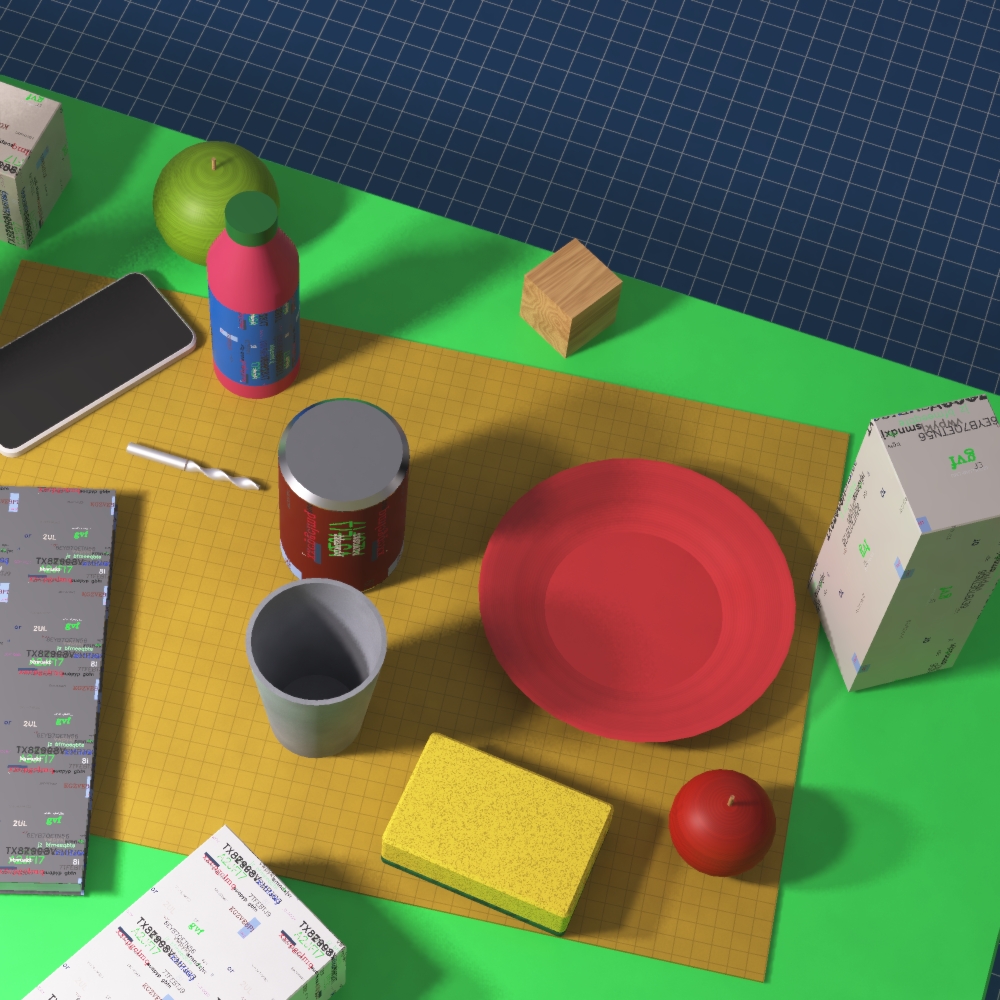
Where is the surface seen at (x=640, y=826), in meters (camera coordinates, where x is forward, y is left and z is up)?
(1.377, -0.080, -0.186)

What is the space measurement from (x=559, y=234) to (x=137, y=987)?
122.9 centimetres

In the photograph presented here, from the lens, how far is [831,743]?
141.3cm

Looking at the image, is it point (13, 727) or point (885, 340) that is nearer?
point (13, 727)

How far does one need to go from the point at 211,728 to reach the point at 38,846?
0.401ft

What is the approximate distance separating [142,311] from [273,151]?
88.0 cm

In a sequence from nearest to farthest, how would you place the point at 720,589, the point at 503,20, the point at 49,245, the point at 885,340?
the point at 720,589 < the point at 49,245 < the point at 885,340 < the point at 503,20

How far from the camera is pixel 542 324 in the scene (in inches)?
60.15

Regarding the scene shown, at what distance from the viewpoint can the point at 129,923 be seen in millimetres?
1267

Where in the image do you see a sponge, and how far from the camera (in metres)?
[496,833], 1.333 metres

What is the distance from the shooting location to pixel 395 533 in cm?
140.1

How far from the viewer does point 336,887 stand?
4.420 feet

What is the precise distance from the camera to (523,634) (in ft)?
4.656

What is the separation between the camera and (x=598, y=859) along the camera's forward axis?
4.481ft

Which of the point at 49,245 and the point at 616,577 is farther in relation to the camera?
the point at 49,245

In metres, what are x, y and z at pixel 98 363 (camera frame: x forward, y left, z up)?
(1.494, 0.248, 0.084)

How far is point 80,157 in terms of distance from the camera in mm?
1583

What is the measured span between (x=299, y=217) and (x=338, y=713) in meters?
0.397
